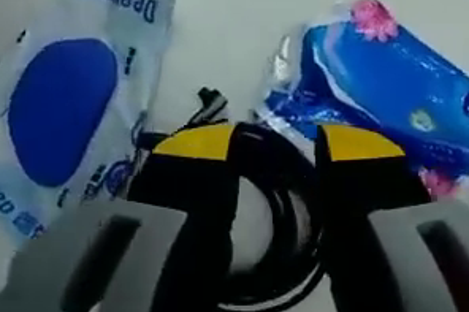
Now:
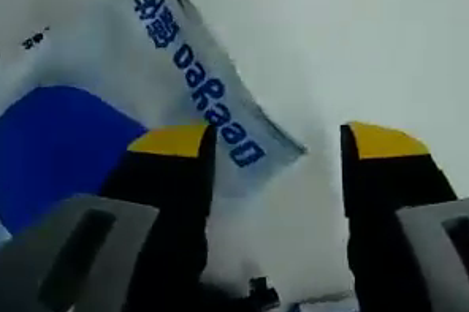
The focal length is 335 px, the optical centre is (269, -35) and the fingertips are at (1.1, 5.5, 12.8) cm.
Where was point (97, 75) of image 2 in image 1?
[66, 33]
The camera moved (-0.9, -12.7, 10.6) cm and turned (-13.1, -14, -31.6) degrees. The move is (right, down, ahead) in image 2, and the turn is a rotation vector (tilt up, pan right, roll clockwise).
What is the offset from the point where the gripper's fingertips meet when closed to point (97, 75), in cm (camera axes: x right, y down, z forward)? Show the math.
In image 1: (66, 33)
Lens distortion: too large to triangulate
Depth ≈ 13.7 cm
Right of the camera ≈ -8.1 cm
Down from the camera ≈ 5.2 cm
Offset = (right, down, depth) − fingertips = (-8.1, 5.2, 13.7) − (1.1, 5.5, 12.8) = (-9.2, -0.3, 0.9) cm
Is that point where the fingertips would close? no
